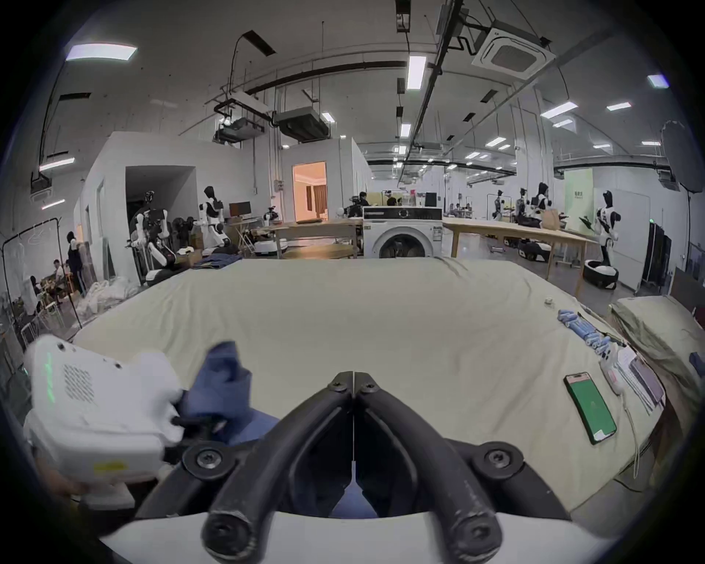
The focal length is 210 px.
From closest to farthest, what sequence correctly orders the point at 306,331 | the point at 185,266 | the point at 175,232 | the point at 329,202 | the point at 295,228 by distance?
the point at 306,331 < the point at 295,228 < the point at 185,266 < the point at 175,232 < the point at 329,202

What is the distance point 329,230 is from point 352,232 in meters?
0.183

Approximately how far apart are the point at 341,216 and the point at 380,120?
275.27 inches

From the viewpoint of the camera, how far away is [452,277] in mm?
768

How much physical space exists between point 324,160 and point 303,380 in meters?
6.743

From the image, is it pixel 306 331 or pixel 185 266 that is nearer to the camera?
pixel 306 331

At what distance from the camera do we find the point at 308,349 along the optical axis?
0.405m

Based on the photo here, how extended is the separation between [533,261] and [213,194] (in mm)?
6247

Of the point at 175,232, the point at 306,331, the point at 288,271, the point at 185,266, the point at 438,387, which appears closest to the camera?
the point at 438,387

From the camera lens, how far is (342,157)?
223.45 inches

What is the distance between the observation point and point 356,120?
694.7cm

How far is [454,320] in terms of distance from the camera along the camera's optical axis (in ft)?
1.584

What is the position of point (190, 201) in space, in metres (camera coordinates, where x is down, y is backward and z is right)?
(-1.941, -3.793, -3.890)

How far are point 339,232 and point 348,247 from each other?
499mm

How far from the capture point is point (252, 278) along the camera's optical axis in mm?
857

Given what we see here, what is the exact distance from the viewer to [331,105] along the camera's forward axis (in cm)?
601.7

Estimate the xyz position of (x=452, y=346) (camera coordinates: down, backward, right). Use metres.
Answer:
(0.133, -0.389, 0.206)

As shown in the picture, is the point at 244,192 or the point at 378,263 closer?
the point at 378,263

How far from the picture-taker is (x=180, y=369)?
12.33 inches

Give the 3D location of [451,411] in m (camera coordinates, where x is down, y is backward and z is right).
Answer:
(0.189, -0.247, 0.145)

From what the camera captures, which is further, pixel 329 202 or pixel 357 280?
pixel 329 202

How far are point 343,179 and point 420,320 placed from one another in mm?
6314

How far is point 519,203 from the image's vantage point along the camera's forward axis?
382.5 centimetres
